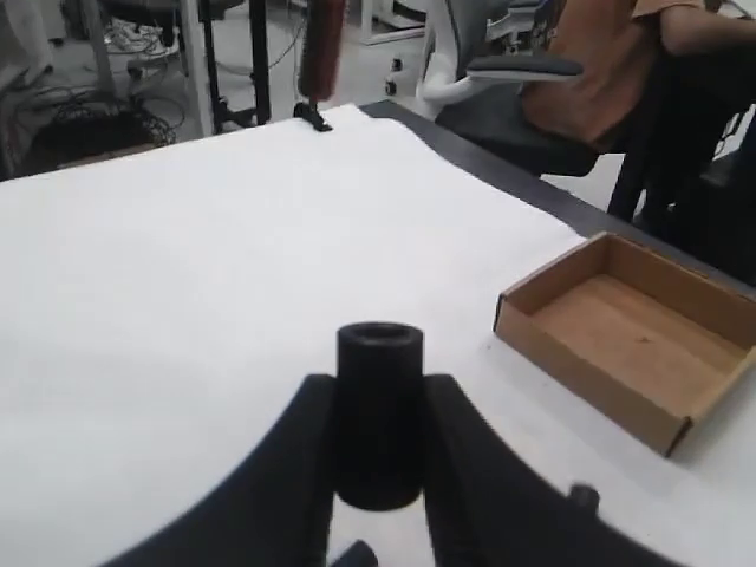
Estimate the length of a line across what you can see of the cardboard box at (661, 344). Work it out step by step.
Physical size ≈ 15.8 cm
Opposite edges: (549, 264), (727, 391)
Size in pixels = √((727 - 549)² + (391 - 264)²) = 219 px
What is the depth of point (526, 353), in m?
0.451
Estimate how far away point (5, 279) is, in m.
0.501
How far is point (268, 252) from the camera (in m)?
0.551
